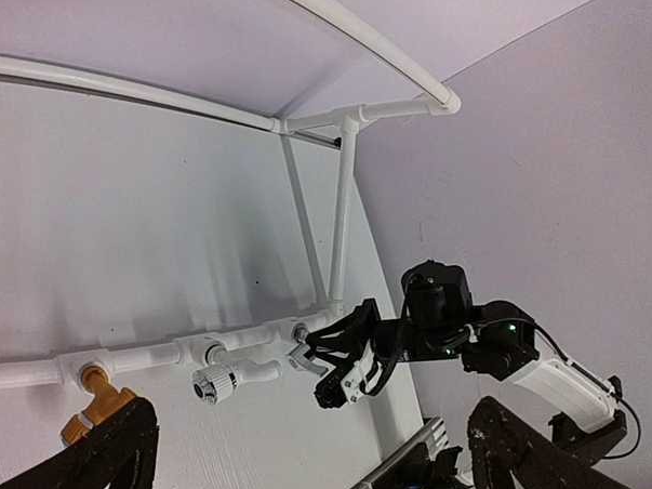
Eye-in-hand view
[INFO] more distant of the spot at pixel (161, 164) / the spot at pixel (375, 127): The spot at pixel (375, 127)
[INFO] further back: the spot at pixel (343, 121) or the spot at pixel (96, 215): The spot at pixel (343, 121)
[INFO] the spot at pixel (337, 450) distance from viewpoint: 570 millimetres
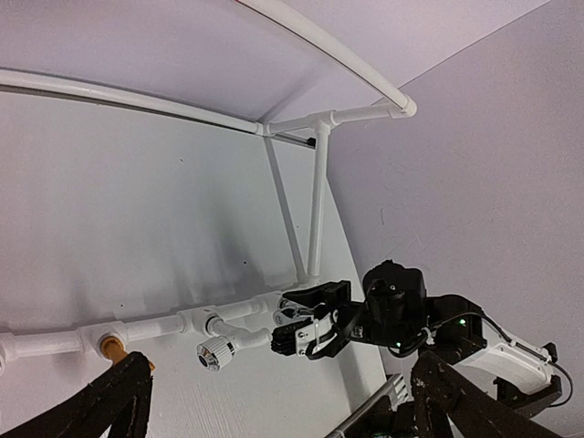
[INFO] more distant of the spot at pixel (294, 177) / the spot at pixel (111, 170): The spot at pixel (294, 177)
[INFO] further back: the spot at pixel (162, 180) or the spot at pixel (495, 304): The spot at pixel (495, 304)
[INFO] the spot at pixel (71, 361) distance from viewpoint: 296 millimetres
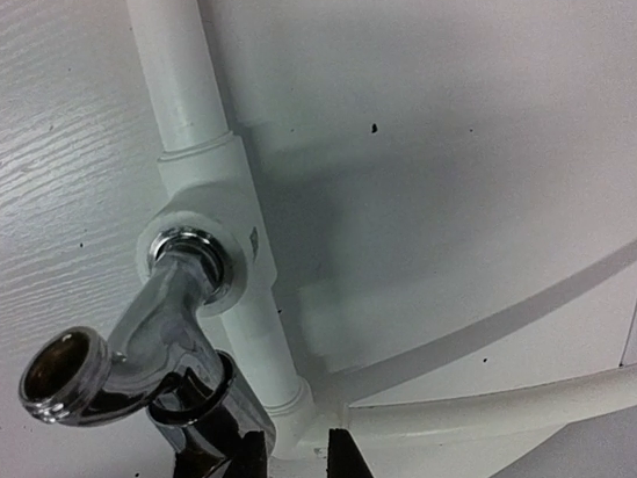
[INFO] more distant of the spot at pixel (598, 156) / the spot at pixel (337, 173): The spot at pixel (598, 156)
[INFO] further back: the spot at pixel (319, 180) or the spot at pixel (197, 266): The spot at pixel (319, 180)
[INFO] the spot at pixel (106, 361) distance from viewpoint: 61 millimetres
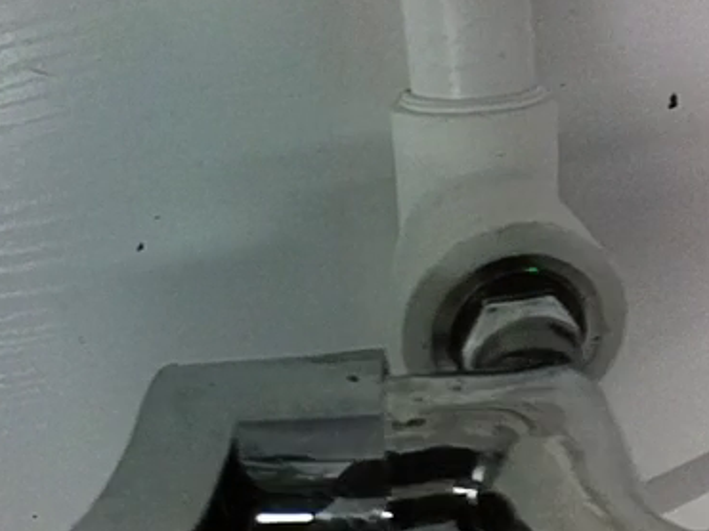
[INFO] more distant of the spot at pixel (10, 245) / the spot at pixel (367, 241): The spot at pixel (367, 241)
[INFO] further back: the spot at pixel (214, 75) or the spot at pixel (673, 23): The spot at pixel (673, 23)
[INFO] the spot at pixel (327, 258) distance from viewpoint: 146 millimetres
